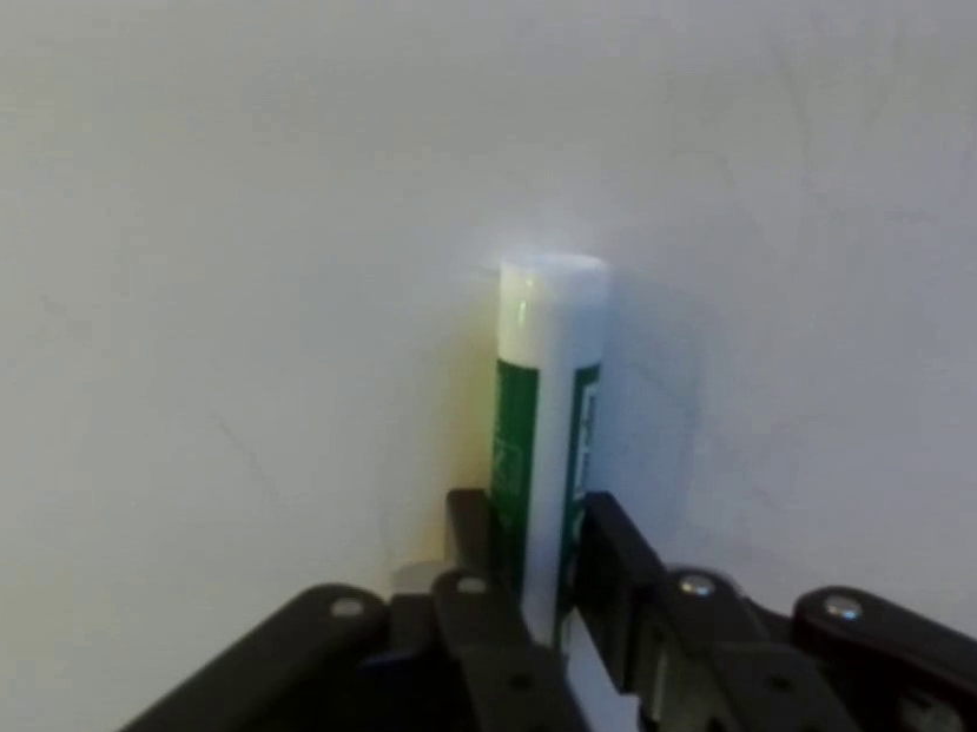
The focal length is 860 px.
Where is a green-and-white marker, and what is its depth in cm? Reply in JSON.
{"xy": [555, 284], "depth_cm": 14.5}
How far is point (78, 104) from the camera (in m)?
0.152
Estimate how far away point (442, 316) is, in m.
0.161
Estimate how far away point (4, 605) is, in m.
0.187
